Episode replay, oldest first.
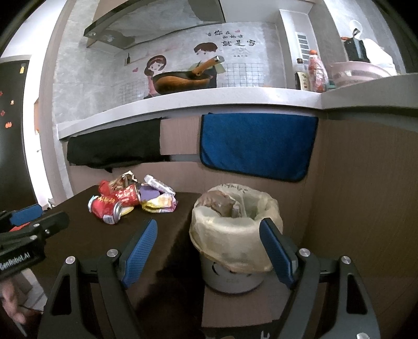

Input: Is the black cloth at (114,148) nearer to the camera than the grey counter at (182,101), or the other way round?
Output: grey counter
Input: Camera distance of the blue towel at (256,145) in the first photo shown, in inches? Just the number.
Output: 18.9
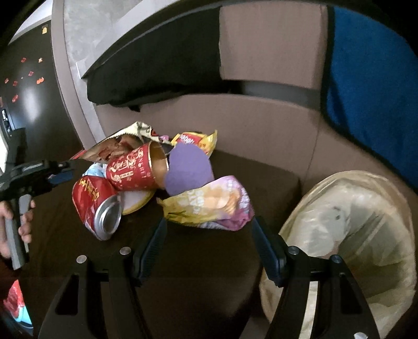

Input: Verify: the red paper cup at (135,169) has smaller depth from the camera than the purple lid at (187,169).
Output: yes
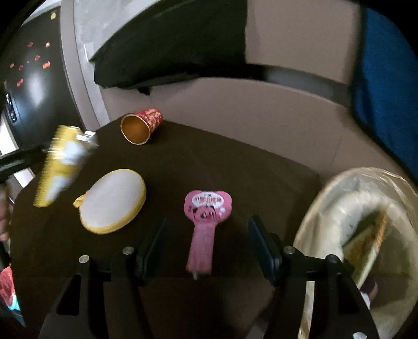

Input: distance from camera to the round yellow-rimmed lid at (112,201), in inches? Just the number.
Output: 7.1
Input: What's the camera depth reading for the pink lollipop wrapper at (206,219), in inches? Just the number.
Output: 6.1
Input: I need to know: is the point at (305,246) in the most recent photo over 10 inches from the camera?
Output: no
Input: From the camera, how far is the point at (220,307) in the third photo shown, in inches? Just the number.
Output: 4.1
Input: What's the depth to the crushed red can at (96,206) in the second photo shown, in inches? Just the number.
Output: 6.2
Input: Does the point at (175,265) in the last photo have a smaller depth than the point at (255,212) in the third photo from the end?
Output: yes
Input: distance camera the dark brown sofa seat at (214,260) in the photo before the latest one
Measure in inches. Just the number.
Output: 6.2
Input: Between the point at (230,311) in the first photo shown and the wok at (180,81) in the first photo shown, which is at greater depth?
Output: wok at (180,81) in the first photo shown
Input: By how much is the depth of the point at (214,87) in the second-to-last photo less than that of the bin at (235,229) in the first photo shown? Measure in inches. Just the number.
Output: 3.7
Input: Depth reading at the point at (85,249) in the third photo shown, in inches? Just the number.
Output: 5.5
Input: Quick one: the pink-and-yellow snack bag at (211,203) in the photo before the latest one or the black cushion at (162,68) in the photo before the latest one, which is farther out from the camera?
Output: black cushion
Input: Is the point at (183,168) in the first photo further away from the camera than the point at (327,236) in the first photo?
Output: yes
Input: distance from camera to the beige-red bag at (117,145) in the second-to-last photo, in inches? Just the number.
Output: 7.2
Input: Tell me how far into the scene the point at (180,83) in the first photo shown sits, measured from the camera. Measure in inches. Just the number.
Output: 24.8
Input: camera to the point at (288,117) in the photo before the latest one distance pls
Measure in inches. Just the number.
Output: 7.8
